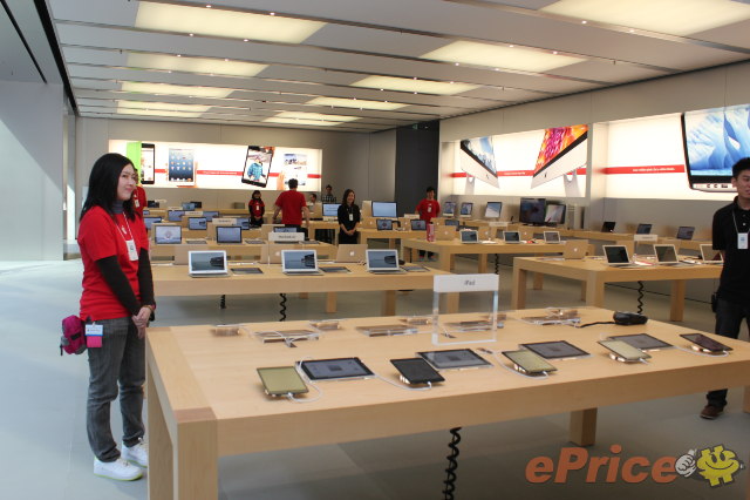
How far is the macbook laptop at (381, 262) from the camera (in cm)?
555.9
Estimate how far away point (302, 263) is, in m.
5.395
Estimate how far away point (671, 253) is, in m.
6.867
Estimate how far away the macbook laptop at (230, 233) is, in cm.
747.3
